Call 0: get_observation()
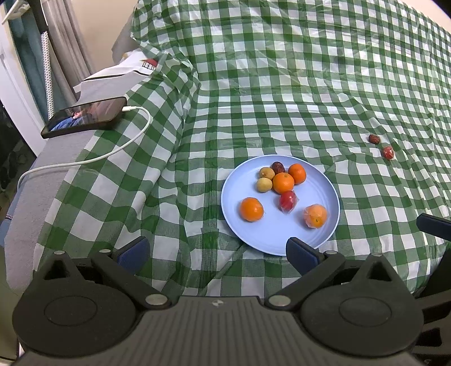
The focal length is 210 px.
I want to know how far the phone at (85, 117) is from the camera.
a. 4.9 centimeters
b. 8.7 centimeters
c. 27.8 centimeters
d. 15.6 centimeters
c
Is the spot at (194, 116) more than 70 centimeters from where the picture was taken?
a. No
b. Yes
a
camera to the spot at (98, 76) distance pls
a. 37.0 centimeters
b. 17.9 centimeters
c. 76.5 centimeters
a
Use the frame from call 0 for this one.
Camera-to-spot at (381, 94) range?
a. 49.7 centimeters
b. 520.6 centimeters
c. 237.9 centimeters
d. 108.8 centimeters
a
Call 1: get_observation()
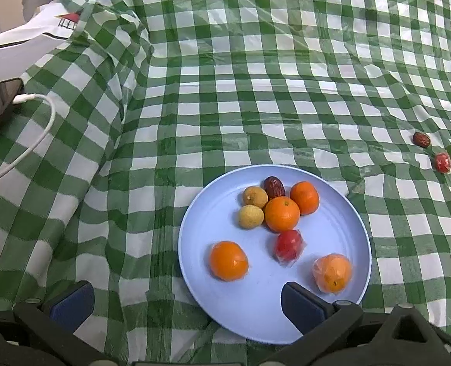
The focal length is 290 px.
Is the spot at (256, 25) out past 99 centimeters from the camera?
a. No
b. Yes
a
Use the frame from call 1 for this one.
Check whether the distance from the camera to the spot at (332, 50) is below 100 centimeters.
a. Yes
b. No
a
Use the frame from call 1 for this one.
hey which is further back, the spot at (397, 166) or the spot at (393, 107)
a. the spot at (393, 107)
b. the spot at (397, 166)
a
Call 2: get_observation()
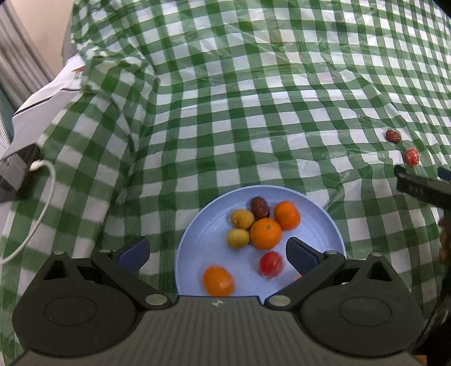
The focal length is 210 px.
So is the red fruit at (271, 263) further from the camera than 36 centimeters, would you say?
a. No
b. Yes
a
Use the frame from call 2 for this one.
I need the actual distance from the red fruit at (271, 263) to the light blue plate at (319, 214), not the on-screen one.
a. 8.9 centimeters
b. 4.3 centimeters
a
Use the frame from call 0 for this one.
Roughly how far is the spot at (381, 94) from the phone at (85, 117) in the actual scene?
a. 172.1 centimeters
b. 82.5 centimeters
b
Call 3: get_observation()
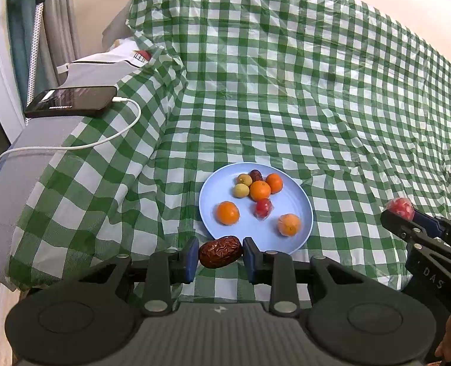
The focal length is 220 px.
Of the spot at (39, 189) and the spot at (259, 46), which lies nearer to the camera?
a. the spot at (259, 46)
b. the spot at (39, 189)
b
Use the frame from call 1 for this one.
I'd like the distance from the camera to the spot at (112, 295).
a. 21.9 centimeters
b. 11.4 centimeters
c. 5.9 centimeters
a
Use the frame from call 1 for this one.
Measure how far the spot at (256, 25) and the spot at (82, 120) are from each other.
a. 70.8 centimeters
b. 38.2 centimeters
b
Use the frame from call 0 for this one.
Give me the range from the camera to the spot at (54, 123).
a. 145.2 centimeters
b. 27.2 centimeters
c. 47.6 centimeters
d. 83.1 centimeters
b
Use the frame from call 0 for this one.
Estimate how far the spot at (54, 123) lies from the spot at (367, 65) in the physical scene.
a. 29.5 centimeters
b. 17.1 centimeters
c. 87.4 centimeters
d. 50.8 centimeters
c
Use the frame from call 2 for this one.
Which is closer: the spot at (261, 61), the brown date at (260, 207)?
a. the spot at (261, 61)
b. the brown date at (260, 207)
b
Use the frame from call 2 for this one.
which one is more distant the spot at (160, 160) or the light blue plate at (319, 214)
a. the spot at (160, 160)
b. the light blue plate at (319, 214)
a
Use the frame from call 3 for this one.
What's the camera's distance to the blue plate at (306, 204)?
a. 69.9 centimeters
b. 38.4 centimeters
b
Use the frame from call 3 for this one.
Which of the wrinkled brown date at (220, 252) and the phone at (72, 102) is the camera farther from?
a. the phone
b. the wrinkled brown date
a
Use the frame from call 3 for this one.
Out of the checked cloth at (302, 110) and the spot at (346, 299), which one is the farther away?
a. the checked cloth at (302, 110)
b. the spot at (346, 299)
a
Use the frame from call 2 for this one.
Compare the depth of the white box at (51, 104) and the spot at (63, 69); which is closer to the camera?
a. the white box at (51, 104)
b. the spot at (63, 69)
a
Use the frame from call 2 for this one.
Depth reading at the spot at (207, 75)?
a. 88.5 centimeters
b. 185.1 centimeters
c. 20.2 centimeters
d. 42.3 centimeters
d
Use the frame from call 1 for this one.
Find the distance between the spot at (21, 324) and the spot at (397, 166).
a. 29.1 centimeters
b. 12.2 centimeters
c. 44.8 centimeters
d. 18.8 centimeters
c
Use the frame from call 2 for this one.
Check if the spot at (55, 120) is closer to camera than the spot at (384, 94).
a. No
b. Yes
b
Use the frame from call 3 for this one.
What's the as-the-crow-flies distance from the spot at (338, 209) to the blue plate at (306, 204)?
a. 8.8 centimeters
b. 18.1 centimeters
a
